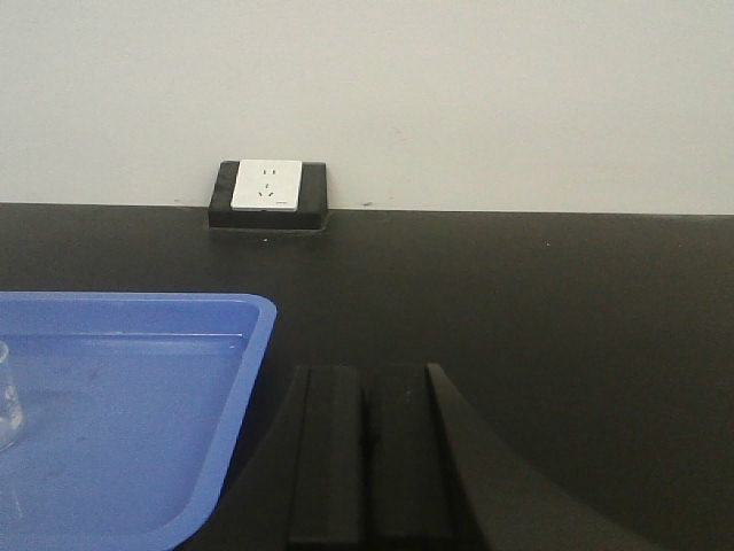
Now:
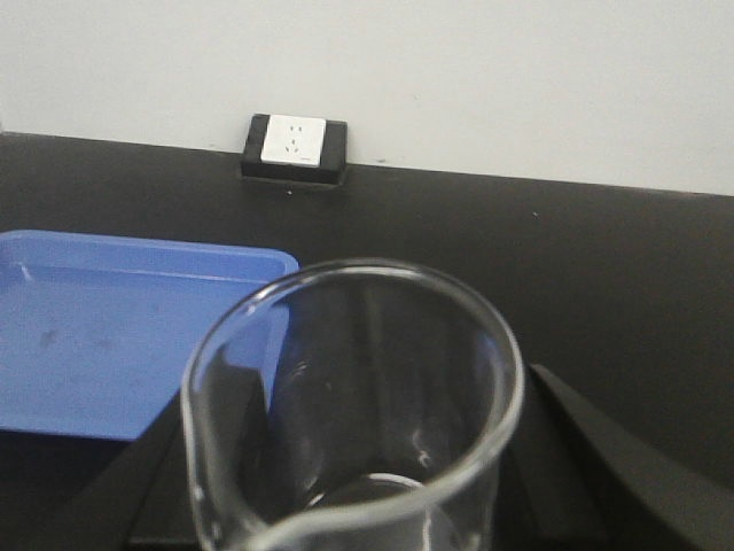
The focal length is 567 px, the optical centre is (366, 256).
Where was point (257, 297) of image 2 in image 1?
moved
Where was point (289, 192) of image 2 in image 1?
[265, 240]
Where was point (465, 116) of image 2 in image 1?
[453, 148]
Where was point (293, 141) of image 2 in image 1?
[266, 185]
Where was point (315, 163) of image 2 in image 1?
[293, 207]
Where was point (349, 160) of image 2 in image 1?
[331, 205]
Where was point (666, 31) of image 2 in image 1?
[660, 42]
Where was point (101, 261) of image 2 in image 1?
[34, 323]
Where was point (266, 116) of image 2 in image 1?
[236, 162]
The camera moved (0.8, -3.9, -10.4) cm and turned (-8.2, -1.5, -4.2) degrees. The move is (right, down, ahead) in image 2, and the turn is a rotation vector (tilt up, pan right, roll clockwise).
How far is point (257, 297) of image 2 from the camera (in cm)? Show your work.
Match in image 1: it moved, so can't triangulate
Depth by eye ≈ 11.4 cm
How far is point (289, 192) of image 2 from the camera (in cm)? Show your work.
Match in image 1: (265, 240)
Lens distortion: small
With the camera's turn undone = (265, 240) rotated by (8.2, 1.5, 4.2) degrees = (283, 151)
Parallax in y = 151 − 192 = -41 px
Pixels from centre = 151 − 256 = -105 px
Depth = (focal length × move down − pixels from centre × move ahead) ÷ parallax = (567 × (-3.9) − (-105) × (-10.4)) ÷ (-41) = (-2211.3 − 1092) ÷ (-41) = -3303.3 ÷ (-41) = 80.6 cm
